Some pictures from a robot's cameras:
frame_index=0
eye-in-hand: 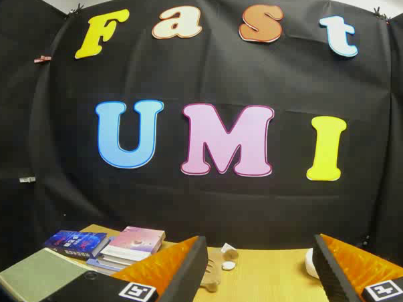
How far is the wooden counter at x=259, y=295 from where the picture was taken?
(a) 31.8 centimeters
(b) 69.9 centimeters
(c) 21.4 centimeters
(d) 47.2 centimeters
d
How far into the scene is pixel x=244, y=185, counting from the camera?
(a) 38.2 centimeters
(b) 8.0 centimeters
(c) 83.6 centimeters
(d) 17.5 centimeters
c
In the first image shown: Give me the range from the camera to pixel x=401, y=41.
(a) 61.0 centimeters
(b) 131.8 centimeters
a
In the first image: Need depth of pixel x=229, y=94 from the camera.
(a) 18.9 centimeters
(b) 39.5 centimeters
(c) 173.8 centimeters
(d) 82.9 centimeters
d
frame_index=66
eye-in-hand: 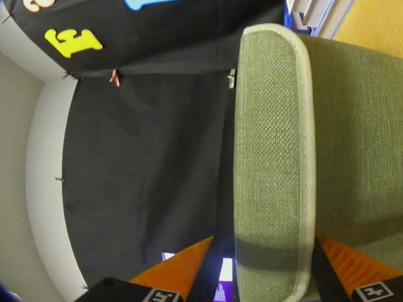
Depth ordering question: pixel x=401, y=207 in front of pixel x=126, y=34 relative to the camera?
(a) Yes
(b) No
a
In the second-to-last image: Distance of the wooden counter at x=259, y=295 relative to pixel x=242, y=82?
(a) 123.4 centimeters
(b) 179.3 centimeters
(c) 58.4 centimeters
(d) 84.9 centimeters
d
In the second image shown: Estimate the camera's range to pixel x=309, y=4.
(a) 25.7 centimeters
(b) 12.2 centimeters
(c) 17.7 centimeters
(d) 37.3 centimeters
a
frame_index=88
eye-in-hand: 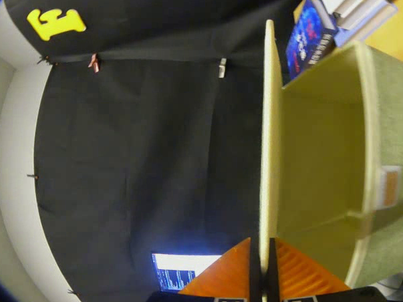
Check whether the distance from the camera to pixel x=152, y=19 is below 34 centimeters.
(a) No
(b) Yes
a
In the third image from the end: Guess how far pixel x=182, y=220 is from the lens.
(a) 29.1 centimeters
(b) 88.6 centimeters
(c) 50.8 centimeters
b
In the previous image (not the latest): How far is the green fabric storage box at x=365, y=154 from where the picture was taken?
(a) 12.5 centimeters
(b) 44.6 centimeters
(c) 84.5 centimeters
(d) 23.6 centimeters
a
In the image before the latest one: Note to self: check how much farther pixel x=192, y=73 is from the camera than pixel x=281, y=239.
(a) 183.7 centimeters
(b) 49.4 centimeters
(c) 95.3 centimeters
c
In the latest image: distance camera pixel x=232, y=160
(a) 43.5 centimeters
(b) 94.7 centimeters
b
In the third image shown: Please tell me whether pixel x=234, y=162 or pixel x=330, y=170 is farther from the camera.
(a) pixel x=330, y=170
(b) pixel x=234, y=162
b
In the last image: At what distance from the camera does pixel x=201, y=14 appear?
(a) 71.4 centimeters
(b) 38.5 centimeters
a
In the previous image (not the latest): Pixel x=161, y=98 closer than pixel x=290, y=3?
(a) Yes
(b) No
b
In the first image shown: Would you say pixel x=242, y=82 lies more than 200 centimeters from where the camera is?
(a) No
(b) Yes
a
